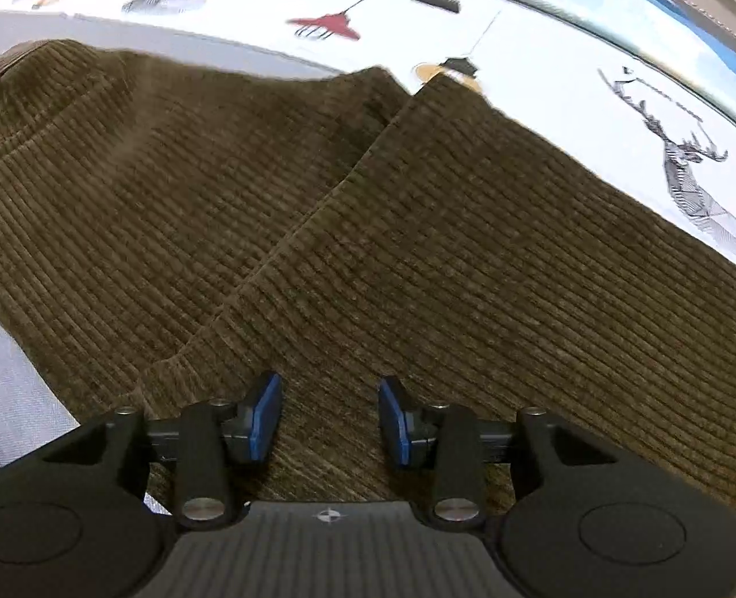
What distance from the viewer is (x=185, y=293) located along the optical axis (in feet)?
0.635

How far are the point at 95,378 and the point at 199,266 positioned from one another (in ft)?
0.249

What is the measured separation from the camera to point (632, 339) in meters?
0.186

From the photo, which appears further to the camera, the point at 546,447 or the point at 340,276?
the point at 340,276

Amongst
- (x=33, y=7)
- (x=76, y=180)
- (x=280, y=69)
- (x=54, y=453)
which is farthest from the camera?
(x=33, y=7)

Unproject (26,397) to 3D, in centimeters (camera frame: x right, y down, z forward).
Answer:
(-17.5, 5.3, 16.7)

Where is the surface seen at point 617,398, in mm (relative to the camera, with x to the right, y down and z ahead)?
(117, 47, 173)

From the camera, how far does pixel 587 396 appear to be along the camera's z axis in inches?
6.83

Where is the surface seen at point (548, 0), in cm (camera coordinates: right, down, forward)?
(27.1, -42.0, 46.7)

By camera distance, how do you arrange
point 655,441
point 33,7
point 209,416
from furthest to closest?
1. point 33,7
2. point 655,441
3. point 209,416

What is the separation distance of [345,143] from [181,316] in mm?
136

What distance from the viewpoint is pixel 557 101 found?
0.342 meters

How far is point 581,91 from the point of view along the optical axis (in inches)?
14.20

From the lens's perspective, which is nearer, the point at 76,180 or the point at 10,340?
the point at 10,340

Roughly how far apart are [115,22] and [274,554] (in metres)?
0.545

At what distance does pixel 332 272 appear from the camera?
18.9 centimetres

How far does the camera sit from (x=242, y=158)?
234mm

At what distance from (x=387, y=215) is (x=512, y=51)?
1.049 feet

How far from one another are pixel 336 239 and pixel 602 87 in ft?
1.254

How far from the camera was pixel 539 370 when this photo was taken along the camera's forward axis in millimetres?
178

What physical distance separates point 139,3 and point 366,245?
47.8cm

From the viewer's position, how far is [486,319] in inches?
7.39

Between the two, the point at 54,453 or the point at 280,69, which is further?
the point at 280,69
